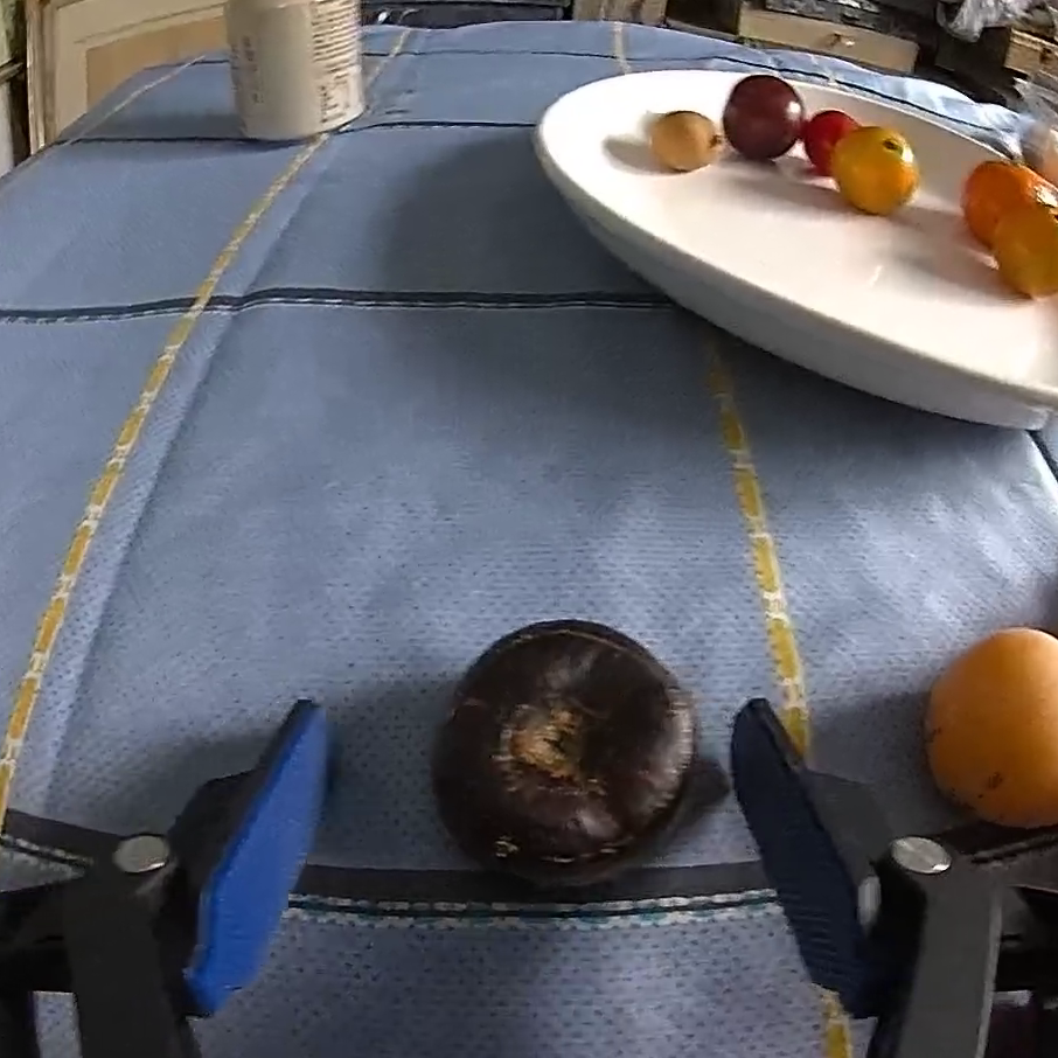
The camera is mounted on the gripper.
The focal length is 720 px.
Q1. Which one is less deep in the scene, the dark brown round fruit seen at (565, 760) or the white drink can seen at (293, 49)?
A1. the dark brown round fruit

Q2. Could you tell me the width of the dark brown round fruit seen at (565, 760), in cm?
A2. about 3.9cm

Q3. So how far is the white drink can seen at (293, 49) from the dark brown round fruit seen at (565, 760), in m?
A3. about 0.320m

